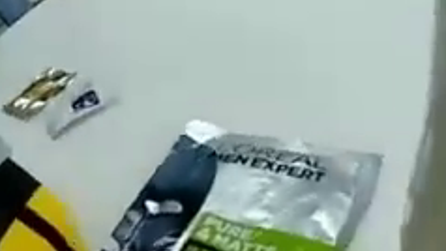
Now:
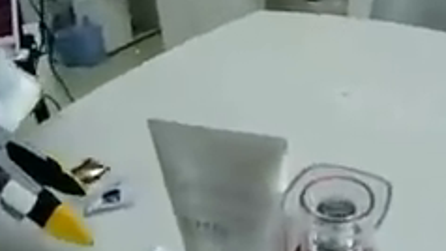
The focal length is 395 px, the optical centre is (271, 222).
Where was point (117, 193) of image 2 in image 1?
[92, 95]
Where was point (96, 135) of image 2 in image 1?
[46, 53]
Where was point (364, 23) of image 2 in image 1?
out of view
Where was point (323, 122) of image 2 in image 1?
out of view
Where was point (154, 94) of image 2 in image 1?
out of view
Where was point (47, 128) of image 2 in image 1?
out of view
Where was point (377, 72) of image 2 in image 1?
out of view
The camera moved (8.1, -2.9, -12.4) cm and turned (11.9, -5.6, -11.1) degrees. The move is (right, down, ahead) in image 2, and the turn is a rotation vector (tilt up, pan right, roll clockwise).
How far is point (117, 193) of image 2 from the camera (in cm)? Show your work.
In image 1: (92, 95)
Lens distortion: too large to triangulate
Estimated depth: about 43.2 cm
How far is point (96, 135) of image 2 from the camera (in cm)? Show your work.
In image 1: (46, 53)
Lens distortion: too large to triangulate
Estimated depth: about 54.9 cm
